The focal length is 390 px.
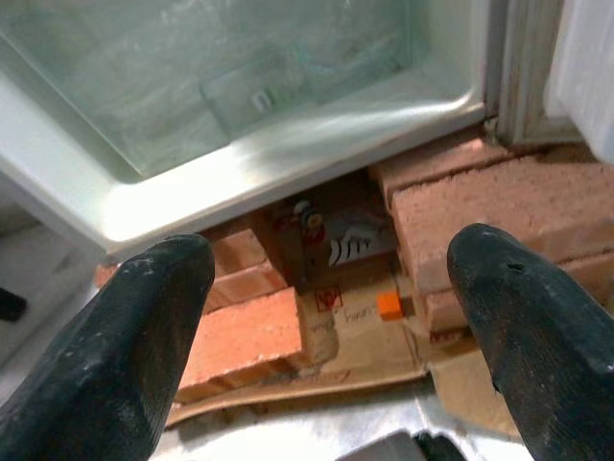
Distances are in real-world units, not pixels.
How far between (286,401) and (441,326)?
21.8cm

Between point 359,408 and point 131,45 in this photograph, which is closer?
point 131,45

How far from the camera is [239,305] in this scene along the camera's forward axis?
51.2 cm

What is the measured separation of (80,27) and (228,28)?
124 mm

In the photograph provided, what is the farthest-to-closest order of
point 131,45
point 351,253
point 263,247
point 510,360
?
point 351,253 → point 263,247 → point 131,45 → point 510,360

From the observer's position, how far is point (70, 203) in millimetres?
363

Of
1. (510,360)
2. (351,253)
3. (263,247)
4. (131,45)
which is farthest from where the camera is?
(351,253)

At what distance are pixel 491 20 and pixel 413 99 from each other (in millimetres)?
104

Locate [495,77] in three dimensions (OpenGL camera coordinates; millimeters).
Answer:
(158, 129, -333)

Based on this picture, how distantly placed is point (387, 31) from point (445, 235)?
215 millimetres

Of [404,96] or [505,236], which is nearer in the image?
[505,236]

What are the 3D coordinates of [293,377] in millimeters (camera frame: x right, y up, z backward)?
(-23, -184, -479)

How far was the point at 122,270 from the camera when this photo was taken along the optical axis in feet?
0.236

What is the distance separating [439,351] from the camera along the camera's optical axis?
43.2 centimetres

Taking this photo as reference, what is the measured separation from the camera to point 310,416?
473 millimetres

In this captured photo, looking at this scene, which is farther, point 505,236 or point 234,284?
point 234,284

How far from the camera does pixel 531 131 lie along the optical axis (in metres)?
0.324

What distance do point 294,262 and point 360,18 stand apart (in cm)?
34.0

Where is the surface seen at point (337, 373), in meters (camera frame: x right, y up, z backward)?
(0.031, -0.176, -0.474)

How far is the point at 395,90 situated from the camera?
405mm

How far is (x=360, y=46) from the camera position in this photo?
39.7 cm

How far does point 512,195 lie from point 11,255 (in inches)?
39.48

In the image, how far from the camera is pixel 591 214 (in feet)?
1.052
